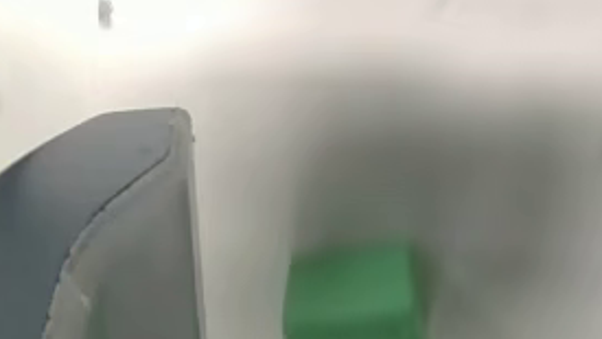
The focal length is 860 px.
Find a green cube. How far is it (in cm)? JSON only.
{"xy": [357, 302], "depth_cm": 26.6}
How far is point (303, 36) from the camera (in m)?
0.25
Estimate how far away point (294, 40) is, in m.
0.25
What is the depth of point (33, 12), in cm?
26.5
